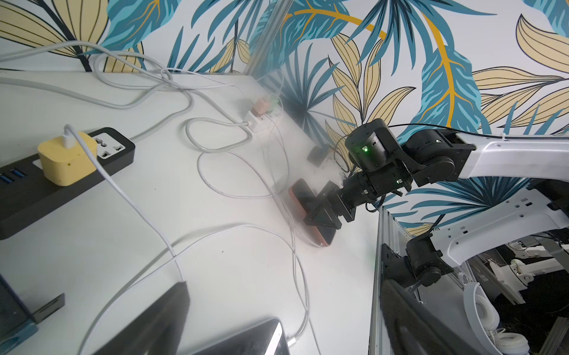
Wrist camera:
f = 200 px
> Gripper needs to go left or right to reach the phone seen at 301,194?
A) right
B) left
A
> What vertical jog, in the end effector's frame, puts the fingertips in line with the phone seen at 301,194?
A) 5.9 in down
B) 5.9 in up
A
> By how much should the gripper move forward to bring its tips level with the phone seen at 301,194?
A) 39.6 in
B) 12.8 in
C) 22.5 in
B
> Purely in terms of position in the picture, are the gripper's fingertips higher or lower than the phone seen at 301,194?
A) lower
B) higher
A
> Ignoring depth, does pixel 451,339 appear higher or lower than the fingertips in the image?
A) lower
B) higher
A
